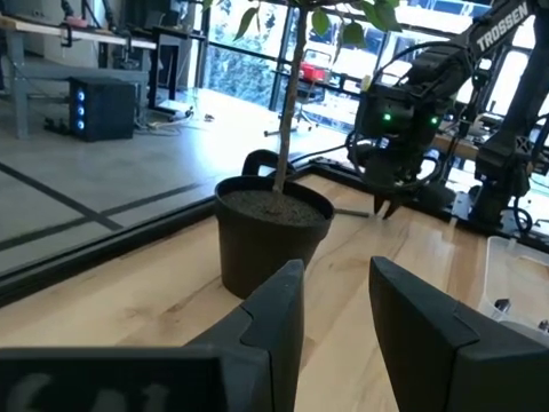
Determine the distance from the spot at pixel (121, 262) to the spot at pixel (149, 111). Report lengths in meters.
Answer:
4.5
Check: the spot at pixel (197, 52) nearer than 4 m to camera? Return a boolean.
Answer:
False
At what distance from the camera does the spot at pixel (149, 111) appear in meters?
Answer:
4.5
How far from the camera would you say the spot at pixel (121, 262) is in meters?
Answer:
0.4
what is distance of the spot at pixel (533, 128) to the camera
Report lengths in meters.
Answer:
0.6
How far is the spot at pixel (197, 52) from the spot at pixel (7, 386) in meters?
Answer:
5.4
